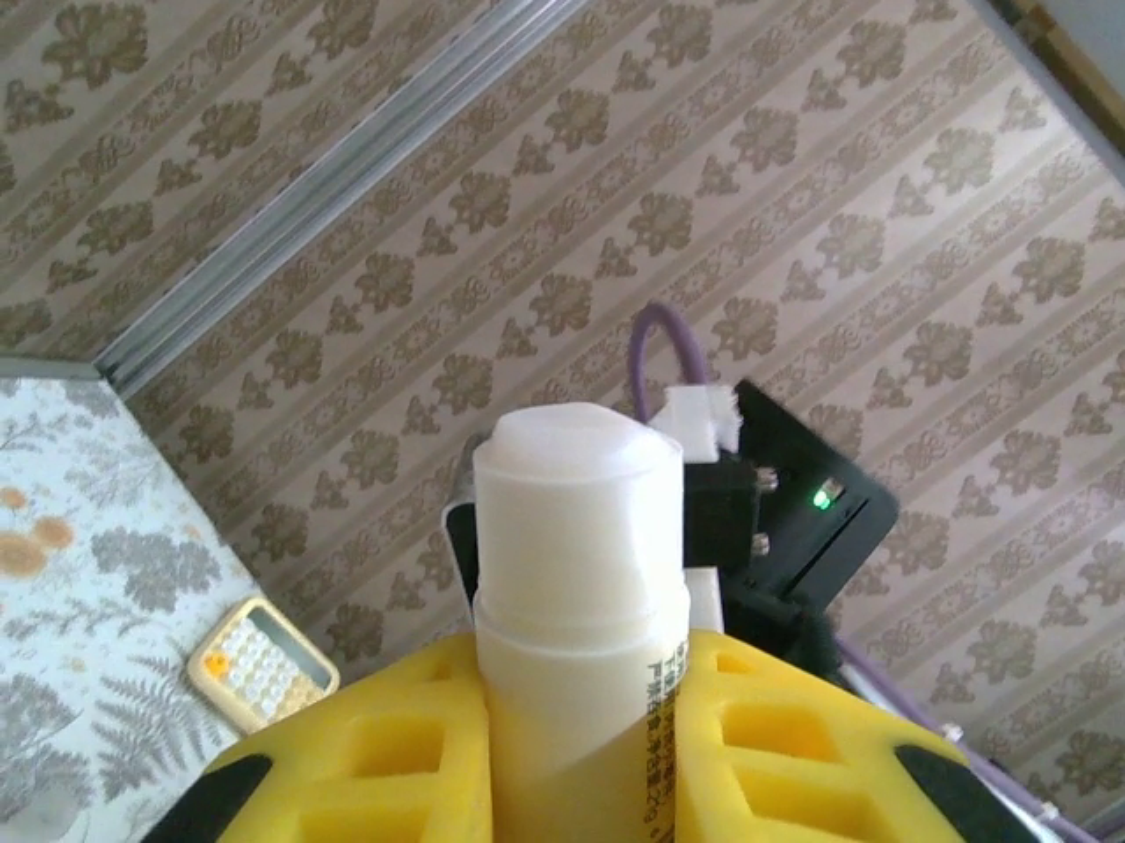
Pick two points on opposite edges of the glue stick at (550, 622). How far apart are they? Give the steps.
Actual span ~ 2.4 cm
Opposite edges: (473, 622), (688, 622)
Apparent span = 688 - 473 = 215 px
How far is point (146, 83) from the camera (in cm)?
50.5
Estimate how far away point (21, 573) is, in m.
0.492
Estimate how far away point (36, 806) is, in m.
0.403
